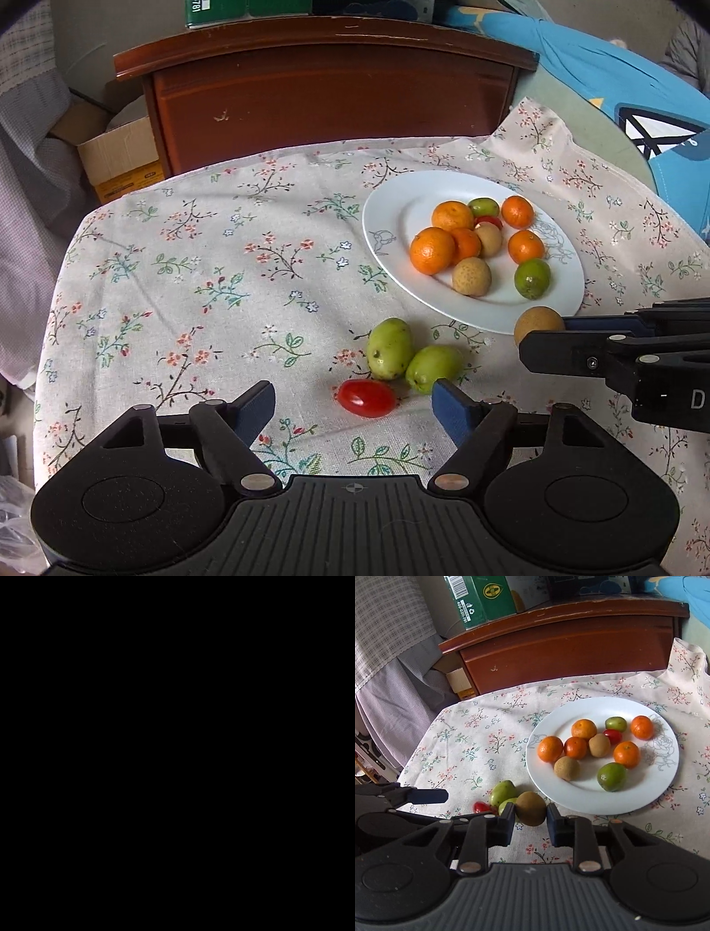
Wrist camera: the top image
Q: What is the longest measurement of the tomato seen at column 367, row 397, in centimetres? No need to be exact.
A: Maybe 3 centimetres.
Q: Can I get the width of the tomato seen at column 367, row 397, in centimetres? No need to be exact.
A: 2 centimetres, roughly.
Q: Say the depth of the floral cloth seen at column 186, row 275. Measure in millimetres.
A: Approximately 230 millimetres.
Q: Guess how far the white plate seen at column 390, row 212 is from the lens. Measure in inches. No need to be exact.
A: Roughly 11 inches.
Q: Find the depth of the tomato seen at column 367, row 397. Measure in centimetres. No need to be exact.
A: That's 17 centimetres.
